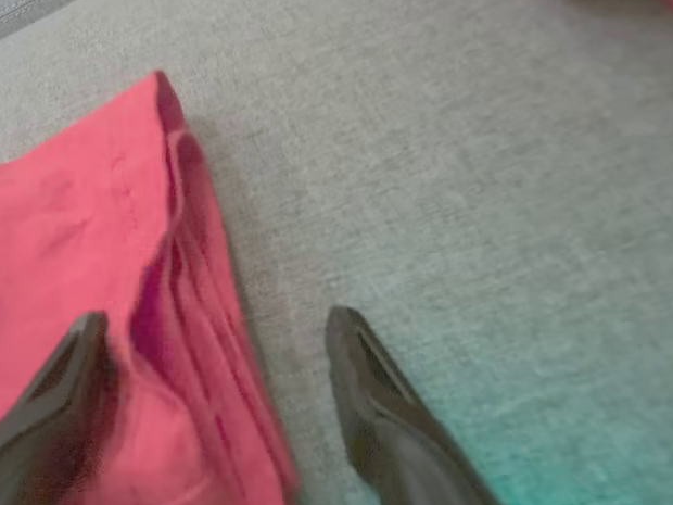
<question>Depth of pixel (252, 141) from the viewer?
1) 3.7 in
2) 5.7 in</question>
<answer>2</answer>
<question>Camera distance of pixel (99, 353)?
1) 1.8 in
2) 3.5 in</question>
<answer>2</answer>
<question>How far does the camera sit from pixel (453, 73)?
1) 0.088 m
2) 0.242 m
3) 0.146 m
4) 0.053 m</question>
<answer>3</answer>
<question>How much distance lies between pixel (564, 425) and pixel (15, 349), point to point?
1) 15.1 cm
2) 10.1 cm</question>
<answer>2</answer>
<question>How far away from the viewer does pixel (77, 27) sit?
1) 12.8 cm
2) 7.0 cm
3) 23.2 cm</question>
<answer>3</answer>
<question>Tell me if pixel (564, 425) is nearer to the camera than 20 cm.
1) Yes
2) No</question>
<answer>1</answer>
